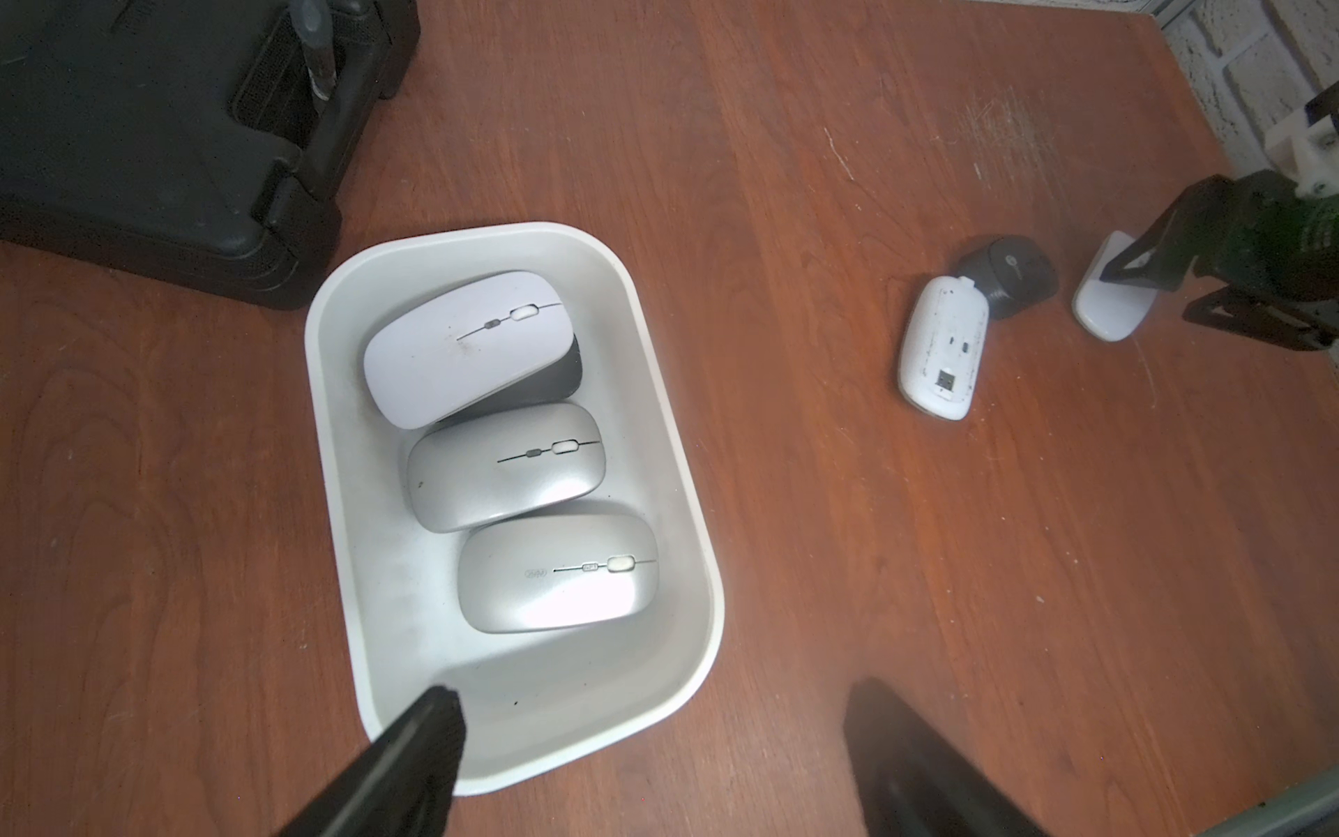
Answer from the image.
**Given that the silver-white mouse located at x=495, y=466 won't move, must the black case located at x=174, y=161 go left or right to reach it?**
Right.

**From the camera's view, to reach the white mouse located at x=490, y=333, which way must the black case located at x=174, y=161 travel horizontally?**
Right.

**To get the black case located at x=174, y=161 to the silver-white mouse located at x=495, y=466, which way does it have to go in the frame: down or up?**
Down.

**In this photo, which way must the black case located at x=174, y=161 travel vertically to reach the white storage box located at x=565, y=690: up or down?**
Down.

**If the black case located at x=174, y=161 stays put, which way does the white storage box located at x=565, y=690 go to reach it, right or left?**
Left.

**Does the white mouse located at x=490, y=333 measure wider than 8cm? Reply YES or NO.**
NO.

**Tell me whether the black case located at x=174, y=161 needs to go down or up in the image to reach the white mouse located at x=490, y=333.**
Down.

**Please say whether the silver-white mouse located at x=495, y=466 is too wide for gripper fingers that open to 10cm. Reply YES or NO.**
NO.

